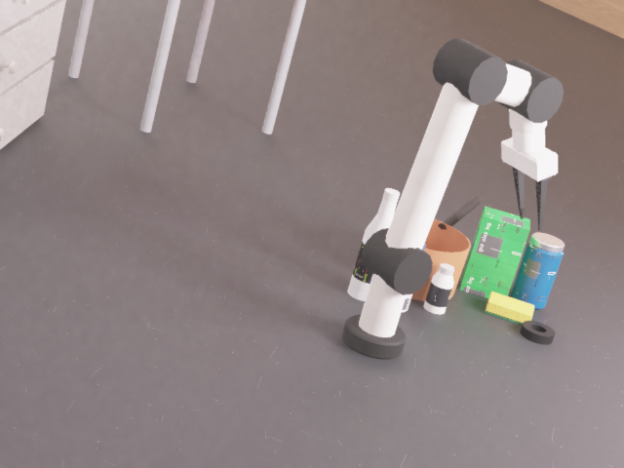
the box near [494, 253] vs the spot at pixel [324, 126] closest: the box near [494, 253]
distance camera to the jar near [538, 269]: 3.0 meters
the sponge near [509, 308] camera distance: 2.9 meters
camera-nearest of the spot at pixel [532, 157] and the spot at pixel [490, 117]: the spot at pixel [532, 157]
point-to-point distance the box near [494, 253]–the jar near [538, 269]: 0.1 meters
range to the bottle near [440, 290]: 2.8 meters
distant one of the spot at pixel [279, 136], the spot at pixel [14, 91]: the spot at pixel [279, 136]
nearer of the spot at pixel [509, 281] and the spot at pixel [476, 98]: the spot at pixel [476, 98]
